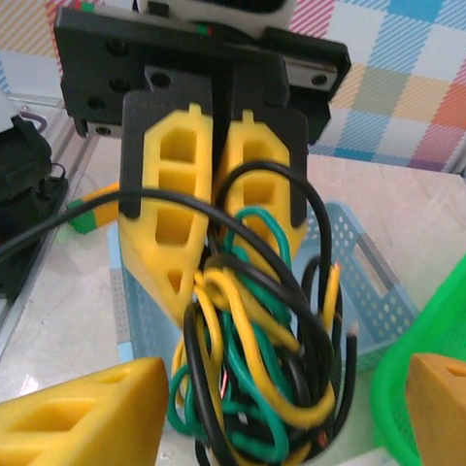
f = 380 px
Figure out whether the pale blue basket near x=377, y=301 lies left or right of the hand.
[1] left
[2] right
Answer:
[2] right
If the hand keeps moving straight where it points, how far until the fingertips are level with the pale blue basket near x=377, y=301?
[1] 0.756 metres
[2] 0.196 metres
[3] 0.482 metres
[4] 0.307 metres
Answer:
[4] 0.307 metres
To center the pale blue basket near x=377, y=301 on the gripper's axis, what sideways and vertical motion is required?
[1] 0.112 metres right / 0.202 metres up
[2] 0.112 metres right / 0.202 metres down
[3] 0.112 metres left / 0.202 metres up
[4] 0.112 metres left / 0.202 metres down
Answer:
[2] 0.112 metres right / 0.202 metres down
